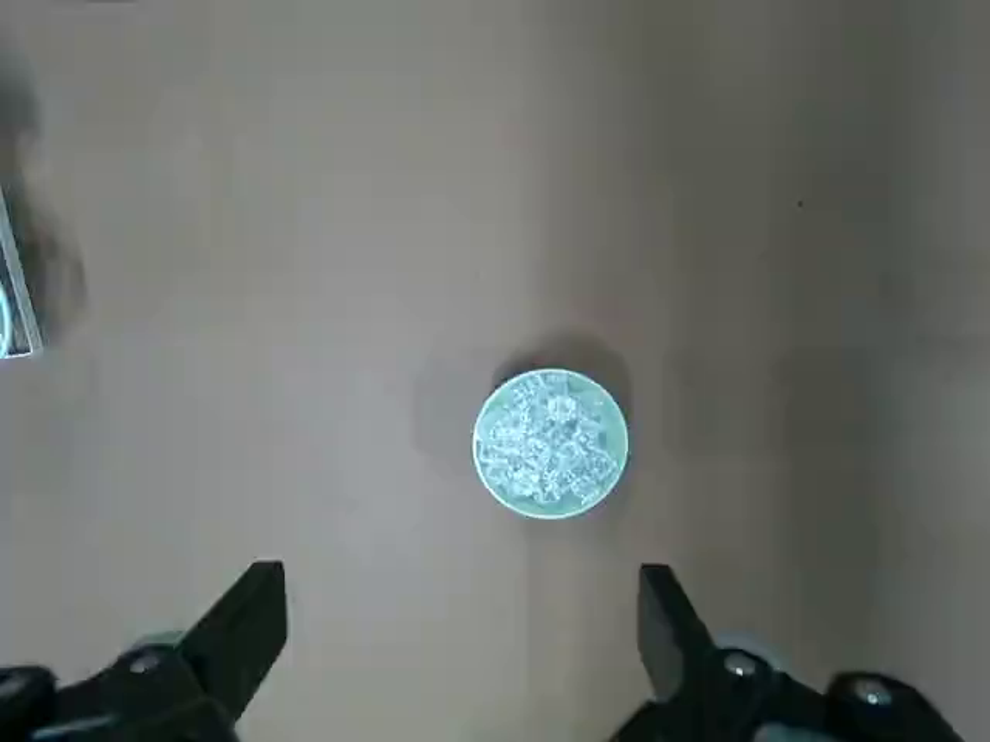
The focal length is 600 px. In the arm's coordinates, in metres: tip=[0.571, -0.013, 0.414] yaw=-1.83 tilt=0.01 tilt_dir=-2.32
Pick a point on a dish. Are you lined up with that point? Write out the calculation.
Dish: pixel (553, 441)
Spot straight below the gripper: (491, 375)
Gap right in the image ~ 0.055 m
Gap up in the image ~ -0.055 m
Image right, in the arm's axes = (cos(yaw), sin(yaw)) = (cos(-1.83), sin(-1.83)) = (-0.256, -0.967)
Image up, in the arm's axes = (-sin(yaw), cos(yaw)) = (0.967, -0.256)
Move = gap right * image right + gap up * image up = 0.055 * (-0.256, -0.967) + (-0.055) * (0.967, -0.256) = (-0.067, -0.039) m
Goal = tip + move = (0.571, -0.013) + (-0.067, -0.039) = (0.504, -0.052) m
Length of the move = sqrt((-0.067)**2 + (-0.039)**2) = 0.078 m
Lined up (within 0.02 m)? 0.078 >= 0.02, so no
